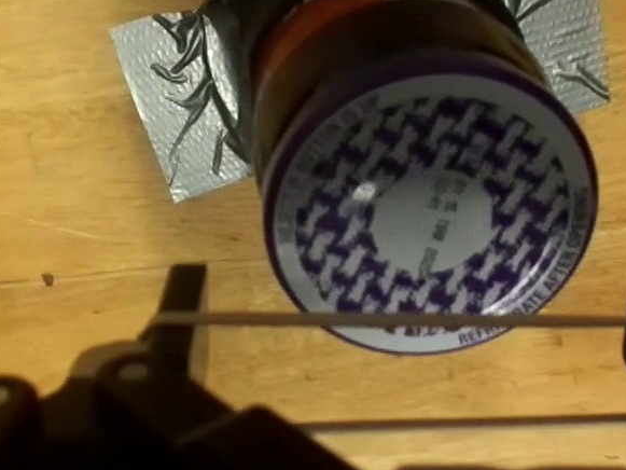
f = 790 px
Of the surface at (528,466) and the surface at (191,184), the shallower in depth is the surface at (191,184).
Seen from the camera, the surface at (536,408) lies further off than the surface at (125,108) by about 8.4 cm.
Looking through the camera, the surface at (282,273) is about 16.0 cm away.
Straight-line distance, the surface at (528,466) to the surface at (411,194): 26.6 cm.
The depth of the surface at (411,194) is 15.3 cm.
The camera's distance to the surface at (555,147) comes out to 14.9 cm.
